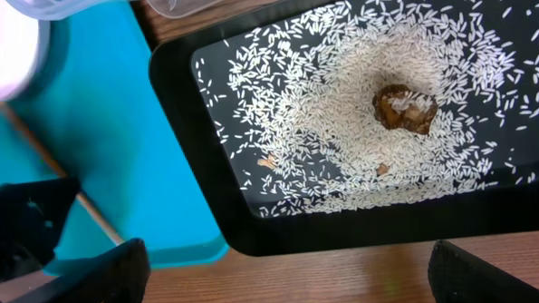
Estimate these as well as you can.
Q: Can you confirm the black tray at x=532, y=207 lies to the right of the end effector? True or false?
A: true
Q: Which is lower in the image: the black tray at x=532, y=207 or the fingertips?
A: the fingertips
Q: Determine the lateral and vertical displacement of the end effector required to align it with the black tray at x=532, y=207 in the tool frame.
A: 18.3cm right, 6.0cm down
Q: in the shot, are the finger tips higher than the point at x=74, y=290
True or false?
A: true
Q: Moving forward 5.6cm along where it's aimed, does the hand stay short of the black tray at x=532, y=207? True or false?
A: true
